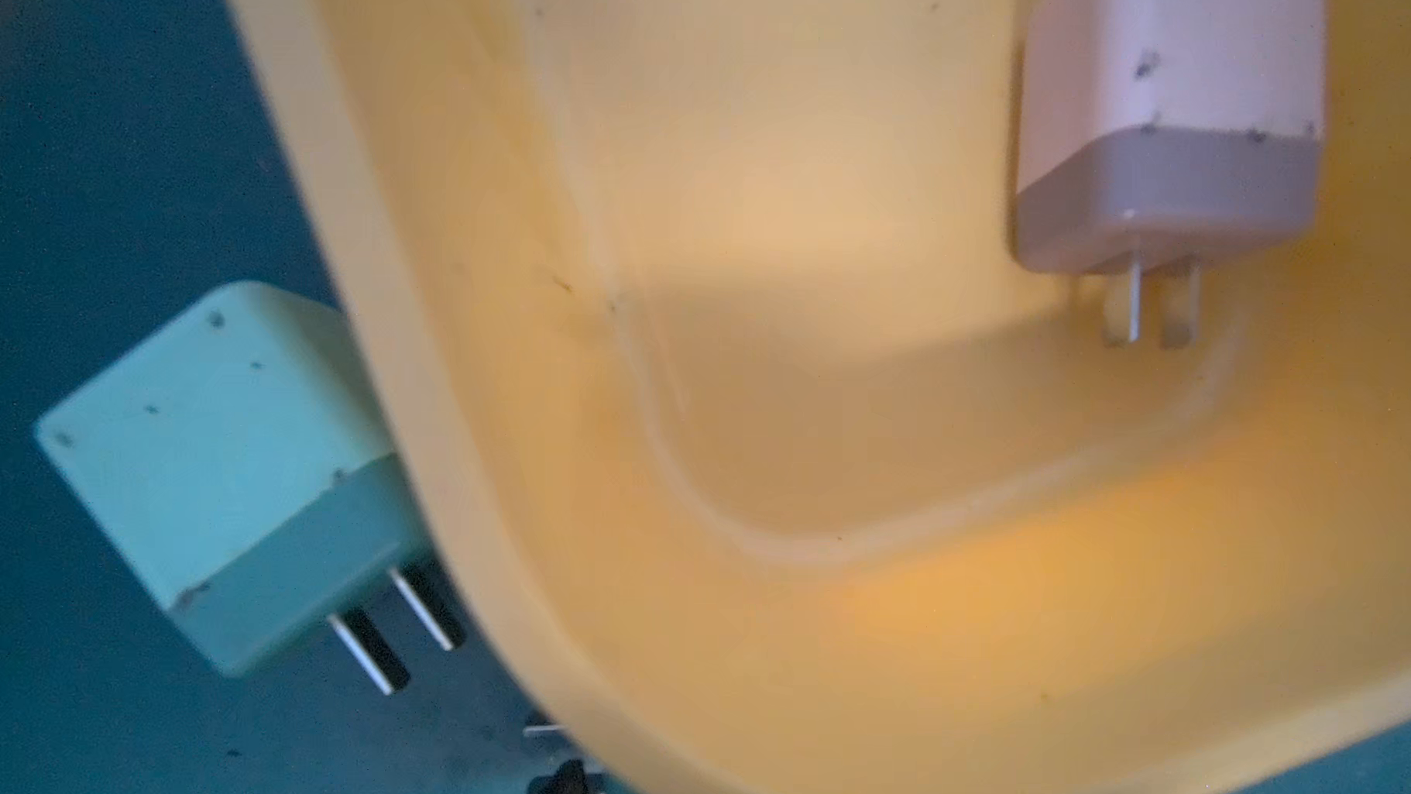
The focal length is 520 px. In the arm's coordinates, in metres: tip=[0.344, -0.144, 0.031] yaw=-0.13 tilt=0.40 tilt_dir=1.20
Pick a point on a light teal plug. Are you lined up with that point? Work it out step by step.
Light teal plug: at (219, 448)
Spot straight below the gripper: (727, 699)
Error right in the picture ≈ -0.078 m
Error up in the picture ≈ 0.053 m
Picture right, in the arm's axes = (cos(yaw), sin(yaw)) = (cos(-0.13), sin(-0.13)) = (0.992, -0.130)
Picture up, in the arm's axes = (-sin(yaw), cos(yaw)) = (0.130, 0.992)
Move = error right × picture right + error up × picture up = -0.078 × (0.992, -0.130) + 0.053 × (0.130, 0.992) = (-0.070, 0.063) m
Target = tip + move = (0.344, -0.144) + (-0.070, 0.063) = (0.274, -0.081) m
Distance to move = √((-0.070)² + 0.063²) = 0.094 m
Lined up (within 0.02 m)? 0.094 ≥ 0.02, so no
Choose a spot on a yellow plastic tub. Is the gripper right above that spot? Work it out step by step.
Yellow plastic tub: at (870, 441)
Spot straight below the gripper: (727, 699)
Error right in the picture ≈ 0.029 m
Error up in the picture ≈ 0.052 m
Picture right, in the arm's axes = (cos(yaw), sin(yaw)) = (cos(-0.13), sin(-0.13)) = (0.992, -0.130)
Picture up, in the arm's axes = (-sin(yaw), cos(yaw)) = (0.130, 0.992)
Move = error right × picture right + error up × picture up = 0.029 × (0.992, -0.130) + 0.052 × (0.130, 0.992) = (0.036, 0.048) m
Target = tip + move = (0.344, -0.144) + (0.036, 0.048) = (0.380, -0.096) m
Distance to move = √(0.036² + 0.048²) = 0.060 m
Lined up (within 0.02 m)? 0.060 ≥ 0.02, so no
